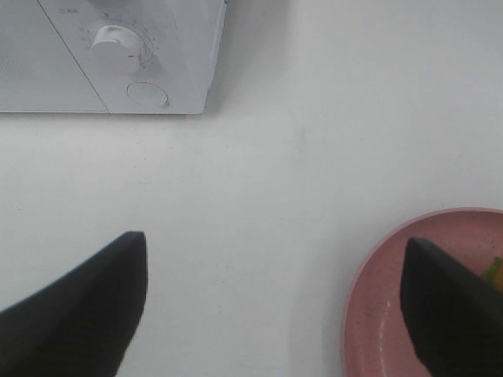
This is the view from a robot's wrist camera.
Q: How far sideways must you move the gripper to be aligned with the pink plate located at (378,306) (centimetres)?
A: It's 7.7 centimetres right.
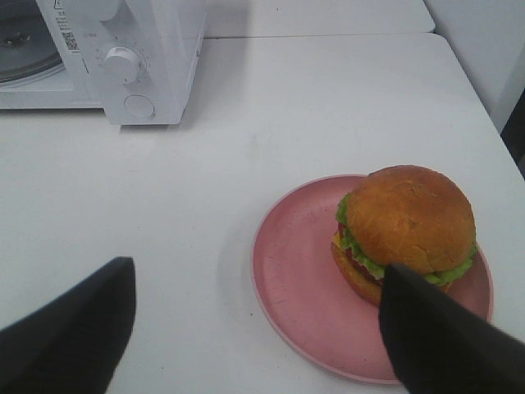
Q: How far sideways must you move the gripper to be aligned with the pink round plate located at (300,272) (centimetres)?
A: It's 4.0 centimetres right.
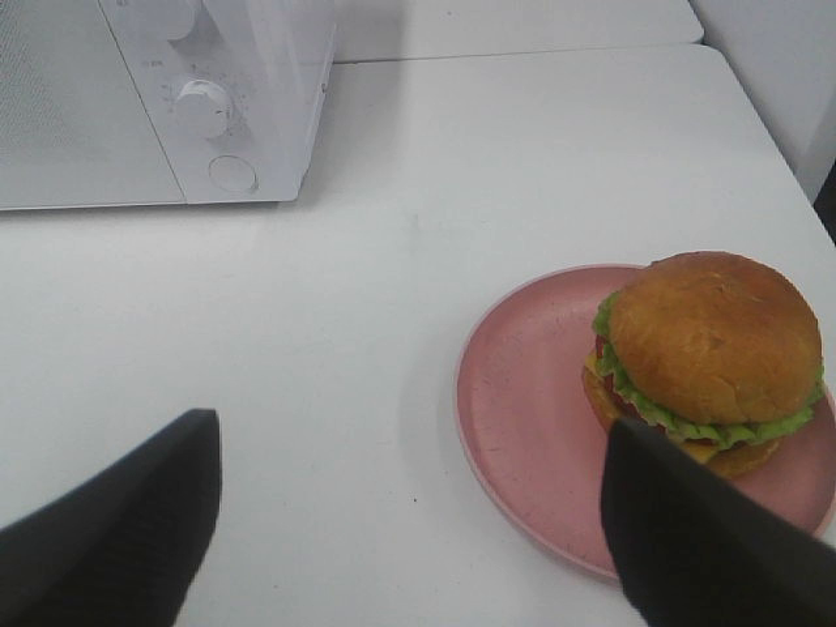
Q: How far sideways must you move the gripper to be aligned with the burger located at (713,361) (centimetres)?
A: It's 14.0 centimetres right.
